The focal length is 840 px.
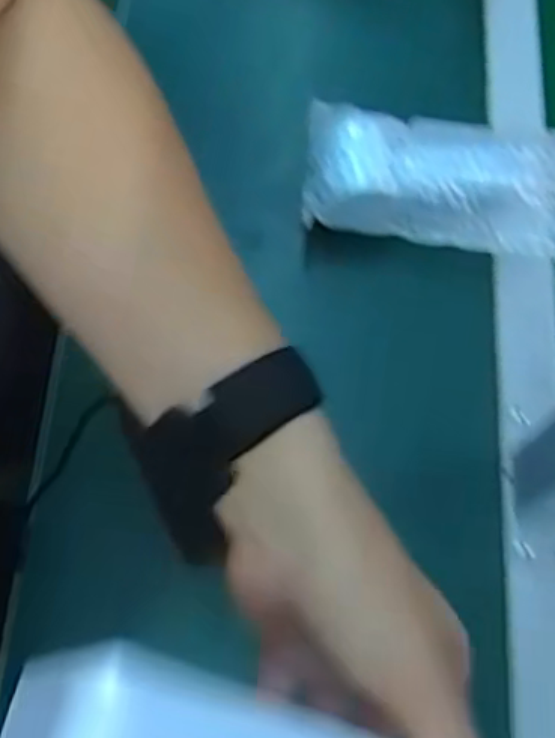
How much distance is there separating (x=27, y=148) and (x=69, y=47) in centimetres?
4.1

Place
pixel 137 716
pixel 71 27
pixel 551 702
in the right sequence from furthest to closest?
pixel 551 702
pixel 71 27
pixel 137 716

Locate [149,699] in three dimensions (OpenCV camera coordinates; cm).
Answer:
(-3.4, 8.7, 23.9)

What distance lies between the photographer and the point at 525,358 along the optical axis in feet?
1.883

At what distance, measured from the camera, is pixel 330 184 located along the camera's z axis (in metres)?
0.560

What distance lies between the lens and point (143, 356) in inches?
12.55

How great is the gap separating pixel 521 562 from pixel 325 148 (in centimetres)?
29.6

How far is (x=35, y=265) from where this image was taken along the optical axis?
1.043ft

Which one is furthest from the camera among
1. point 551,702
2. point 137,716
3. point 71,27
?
point 551,702

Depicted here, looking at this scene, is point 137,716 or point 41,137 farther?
point 41,137

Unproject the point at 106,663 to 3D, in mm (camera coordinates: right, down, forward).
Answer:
(-46, 78, 240)

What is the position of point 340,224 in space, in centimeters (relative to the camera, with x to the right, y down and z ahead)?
(4.3, -10.0, 57.4)

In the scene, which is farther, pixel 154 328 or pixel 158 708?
pixel 154 328

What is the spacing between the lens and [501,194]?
573 mm

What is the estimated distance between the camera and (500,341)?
1.895 ft

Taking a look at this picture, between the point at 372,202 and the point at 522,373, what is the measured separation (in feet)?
0.508

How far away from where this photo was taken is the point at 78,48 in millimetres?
305

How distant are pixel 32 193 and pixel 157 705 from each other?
0.183 meters

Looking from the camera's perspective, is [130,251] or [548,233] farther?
[548,233]

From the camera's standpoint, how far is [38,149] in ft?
1.023

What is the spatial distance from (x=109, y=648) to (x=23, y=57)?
0.204 m

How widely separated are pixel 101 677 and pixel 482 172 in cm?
43.1

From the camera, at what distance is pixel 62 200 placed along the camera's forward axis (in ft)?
1.042
